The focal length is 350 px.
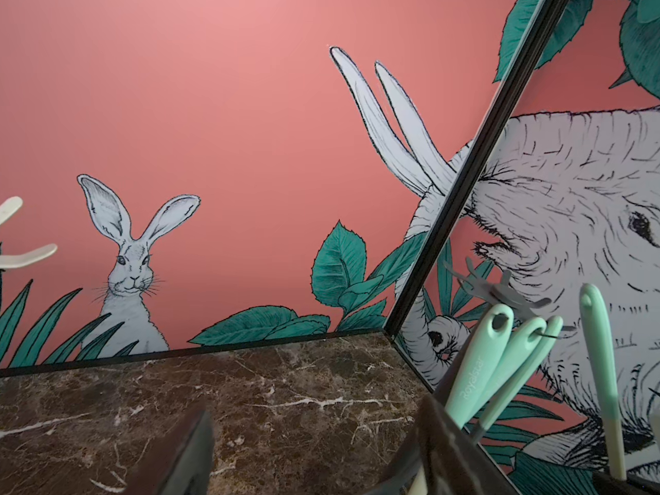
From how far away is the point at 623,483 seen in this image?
30.9 cm

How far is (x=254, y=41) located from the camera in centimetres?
47.6

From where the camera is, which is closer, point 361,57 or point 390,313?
point 361,57

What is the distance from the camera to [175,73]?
0.443 metres

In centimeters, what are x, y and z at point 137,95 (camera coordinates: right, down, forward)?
(-25.4, -18.8, 43.2)

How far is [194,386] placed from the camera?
1.925 feet

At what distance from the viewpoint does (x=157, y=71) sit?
16.96 inches

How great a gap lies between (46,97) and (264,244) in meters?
0.382

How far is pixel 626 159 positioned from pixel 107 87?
2.660 feet

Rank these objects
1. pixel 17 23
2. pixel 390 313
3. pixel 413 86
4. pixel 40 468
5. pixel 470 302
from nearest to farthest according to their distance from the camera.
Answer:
pixel 17 23 → pixel 40 468 → pixel 413 86 → pixel 470 302 → pixel 390 313

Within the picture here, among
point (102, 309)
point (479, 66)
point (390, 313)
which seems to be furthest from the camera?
point (390, 313)

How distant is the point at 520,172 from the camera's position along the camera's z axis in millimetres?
750

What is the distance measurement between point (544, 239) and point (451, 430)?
2.444ft

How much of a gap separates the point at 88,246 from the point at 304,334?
0.501 meters

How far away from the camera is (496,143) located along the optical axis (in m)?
0.795

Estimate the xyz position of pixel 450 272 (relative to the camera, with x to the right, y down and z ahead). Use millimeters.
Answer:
(290, 54, 861)

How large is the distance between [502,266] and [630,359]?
0.808 feet

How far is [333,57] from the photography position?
21.64 inches

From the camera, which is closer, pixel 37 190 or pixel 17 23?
pixel 17 23

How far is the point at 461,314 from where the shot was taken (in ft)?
2.795

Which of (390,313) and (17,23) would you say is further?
(390,313)

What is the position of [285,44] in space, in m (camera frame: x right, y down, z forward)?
(-0.068, -0.287, 0.501)

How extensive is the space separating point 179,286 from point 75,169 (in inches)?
9.54
